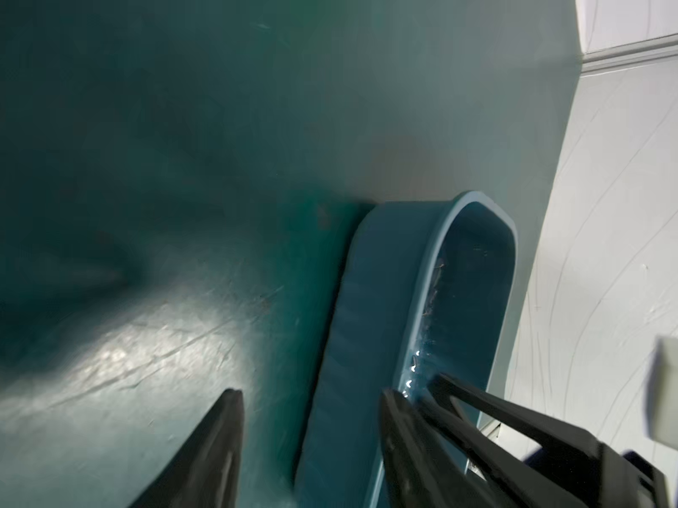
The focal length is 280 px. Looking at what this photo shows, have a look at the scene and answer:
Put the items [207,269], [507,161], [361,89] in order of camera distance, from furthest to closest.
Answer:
[507,161], [361,89], [207,269]

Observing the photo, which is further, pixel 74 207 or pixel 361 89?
pixel 361 89

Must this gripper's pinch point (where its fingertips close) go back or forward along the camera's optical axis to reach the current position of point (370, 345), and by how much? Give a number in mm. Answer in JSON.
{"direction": "forward", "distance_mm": 59}

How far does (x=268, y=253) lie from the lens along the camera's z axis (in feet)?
0.481

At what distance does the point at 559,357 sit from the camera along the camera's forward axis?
63.4cm

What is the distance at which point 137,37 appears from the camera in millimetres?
90

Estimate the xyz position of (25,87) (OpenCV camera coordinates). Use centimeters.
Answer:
(-9.2, -4.6, 7.4)

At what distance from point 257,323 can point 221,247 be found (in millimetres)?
45

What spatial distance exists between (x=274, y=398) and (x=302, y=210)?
0.106 m

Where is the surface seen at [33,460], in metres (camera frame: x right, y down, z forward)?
(-0.107, 0.068, 0.091)

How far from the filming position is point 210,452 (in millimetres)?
65

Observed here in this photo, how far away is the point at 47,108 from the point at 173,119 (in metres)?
0.036

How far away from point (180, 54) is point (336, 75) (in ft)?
0.276

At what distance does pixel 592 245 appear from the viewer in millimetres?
618

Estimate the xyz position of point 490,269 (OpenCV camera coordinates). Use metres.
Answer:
(0.130, 0.013, 0.261)

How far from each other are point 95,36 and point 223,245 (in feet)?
0.262

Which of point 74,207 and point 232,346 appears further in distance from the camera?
point 232,346

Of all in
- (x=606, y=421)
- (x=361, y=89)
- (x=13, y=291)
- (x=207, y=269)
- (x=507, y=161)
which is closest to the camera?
(x=13, y=291)

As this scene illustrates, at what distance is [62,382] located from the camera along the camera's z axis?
3.67 inches

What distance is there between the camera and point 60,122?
8.1 cm

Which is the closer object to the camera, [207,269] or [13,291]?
[13,291]

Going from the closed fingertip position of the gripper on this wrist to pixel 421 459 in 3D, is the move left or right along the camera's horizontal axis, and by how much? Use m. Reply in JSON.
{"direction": "right", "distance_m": 0.027}

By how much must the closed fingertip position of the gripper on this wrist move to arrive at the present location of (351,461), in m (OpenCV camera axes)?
(0.014, 0.051, 0.053)

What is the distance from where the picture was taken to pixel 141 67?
0.093m

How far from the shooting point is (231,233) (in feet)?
0.423

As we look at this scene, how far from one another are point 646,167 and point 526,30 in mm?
424

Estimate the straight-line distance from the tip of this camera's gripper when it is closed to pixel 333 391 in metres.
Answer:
0.079
